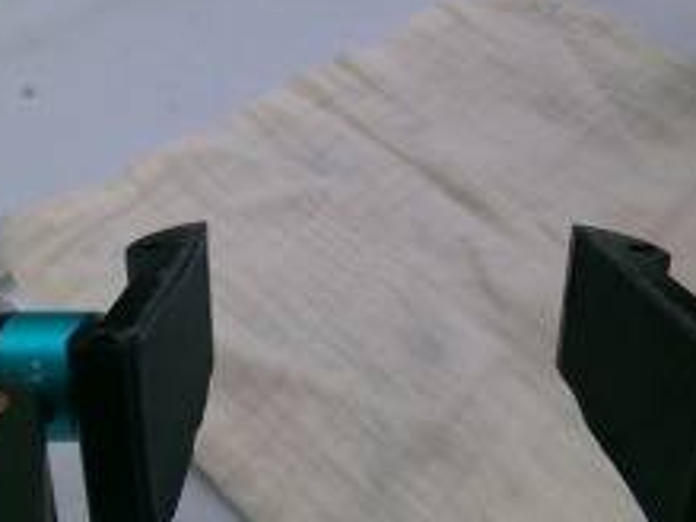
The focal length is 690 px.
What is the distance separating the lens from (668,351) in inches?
3.09

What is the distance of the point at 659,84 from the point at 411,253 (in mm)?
166

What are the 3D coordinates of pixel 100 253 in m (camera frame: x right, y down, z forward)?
(-0.084, -0.003, 0.230)

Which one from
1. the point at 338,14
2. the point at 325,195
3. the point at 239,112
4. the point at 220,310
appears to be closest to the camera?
the point at 220,310

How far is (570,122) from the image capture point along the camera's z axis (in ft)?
0.988

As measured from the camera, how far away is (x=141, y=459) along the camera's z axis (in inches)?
2.85

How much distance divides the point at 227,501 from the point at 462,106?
0.190 metres

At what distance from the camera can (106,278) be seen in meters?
0.224

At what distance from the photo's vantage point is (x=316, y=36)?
0.315m

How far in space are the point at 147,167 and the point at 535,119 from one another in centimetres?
16.4

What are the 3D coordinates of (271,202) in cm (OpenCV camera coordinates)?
(-2.8, -2.2, 25.3)

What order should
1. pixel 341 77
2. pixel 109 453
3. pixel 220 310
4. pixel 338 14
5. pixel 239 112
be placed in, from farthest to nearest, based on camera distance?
pixel 338 14, pixel 341 77, pixel 239 112, pixel 220 310, pixel 109 453

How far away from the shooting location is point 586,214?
270 millimetres

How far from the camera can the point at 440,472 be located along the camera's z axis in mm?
202

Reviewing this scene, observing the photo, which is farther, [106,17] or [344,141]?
[106,17]

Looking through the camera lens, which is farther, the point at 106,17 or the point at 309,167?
the point at 106,17

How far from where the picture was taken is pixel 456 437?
0.209m

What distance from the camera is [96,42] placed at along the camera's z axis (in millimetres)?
294

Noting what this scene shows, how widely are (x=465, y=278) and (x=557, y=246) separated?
0.134 feet

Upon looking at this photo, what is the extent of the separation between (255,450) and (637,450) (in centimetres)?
13.3

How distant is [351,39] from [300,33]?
0.078 feet

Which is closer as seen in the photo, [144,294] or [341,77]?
[144,294]

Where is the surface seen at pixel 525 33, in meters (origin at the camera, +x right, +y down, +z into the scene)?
(0.087, -0.111, 0.337)
